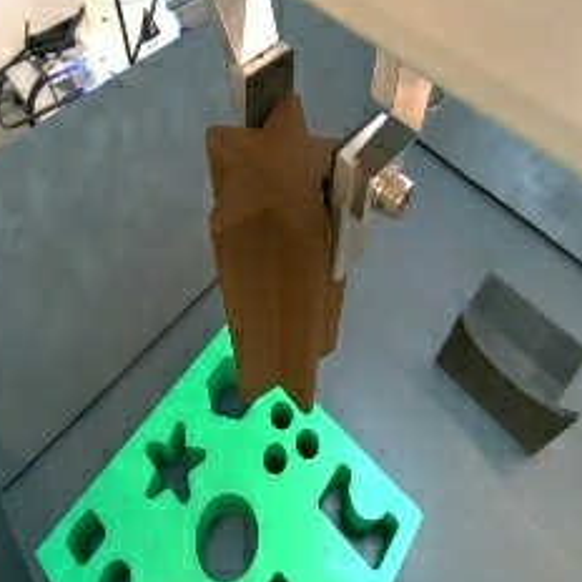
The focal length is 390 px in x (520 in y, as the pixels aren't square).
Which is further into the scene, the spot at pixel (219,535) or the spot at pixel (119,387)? The spot at pixel (119,387).
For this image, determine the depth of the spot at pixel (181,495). 38.5cm.
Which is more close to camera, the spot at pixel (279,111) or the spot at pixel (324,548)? The spot at pixel (279,111).
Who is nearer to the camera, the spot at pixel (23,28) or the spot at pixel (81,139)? The spot at pixel (81,139).
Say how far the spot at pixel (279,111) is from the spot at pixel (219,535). 32.7cm.
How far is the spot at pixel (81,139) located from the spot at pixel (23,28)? 45.9cm.
